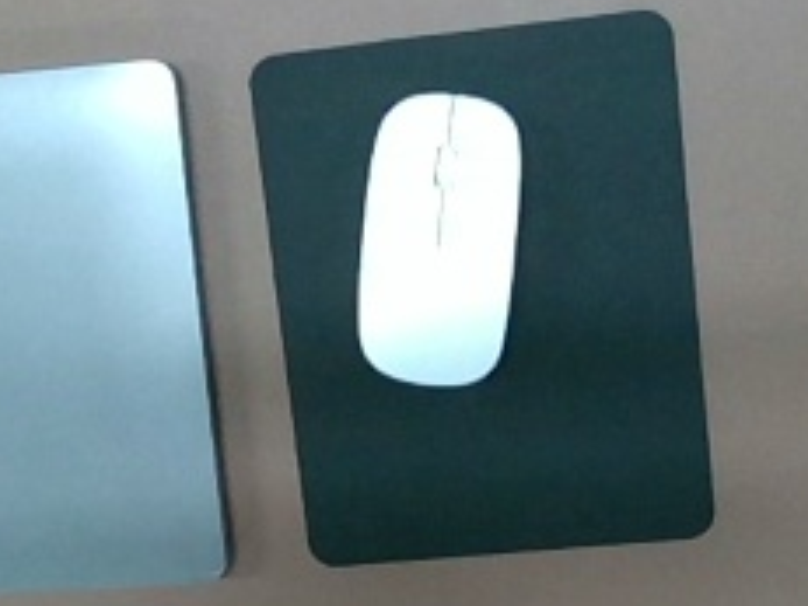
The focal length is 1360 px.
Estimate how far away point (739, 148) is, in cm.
51.4
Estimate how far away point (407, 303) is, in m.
0.513
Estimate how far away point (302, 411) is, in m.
0.545
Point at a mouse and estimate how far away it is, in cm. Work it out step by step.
Pixel: (445, 239)
Endpoints: (430, 387), (448, 97)
Size in the image = √((448 − 430)² + (387 − 97)²) = 291 px
Actual size ≈ 11.0 cm
Distance = focal length × actual size ÷ size in the image = 1360 × 11.0 ÷ 291 = 51.4 cm
